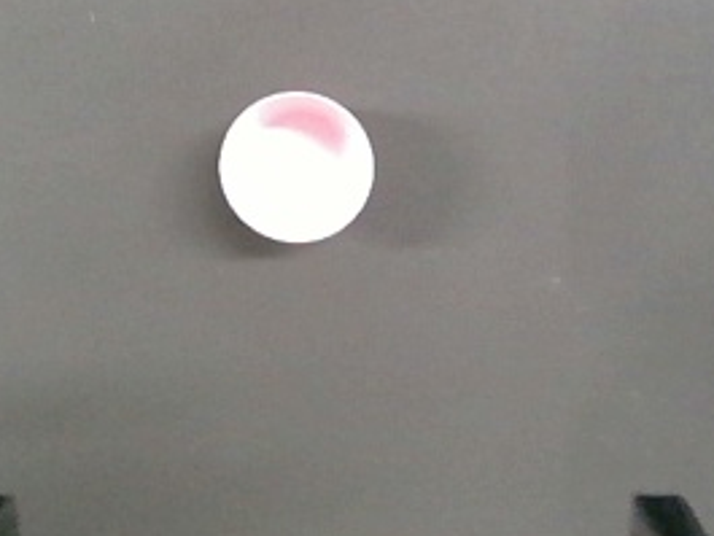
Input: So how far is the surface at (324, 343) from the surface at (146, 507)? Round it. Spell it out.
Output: six inches
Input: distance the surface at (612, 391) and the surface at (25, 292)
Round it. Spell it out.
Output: fourteen inches
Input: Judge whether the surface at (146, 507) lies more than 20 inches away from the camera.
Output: yes
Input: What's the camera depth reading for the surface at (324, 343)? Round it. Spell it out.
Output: twenty-five inches
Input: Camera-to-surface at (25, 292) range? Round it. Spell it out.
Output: twenty-four inches
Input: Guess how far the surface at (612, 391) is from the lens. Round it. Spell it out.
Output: twenty-five inches
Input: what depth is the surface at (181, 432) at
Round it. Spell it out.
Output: twenty-five inches
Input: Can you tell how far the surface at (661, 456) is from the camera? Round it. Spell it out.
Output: twenty-six inches
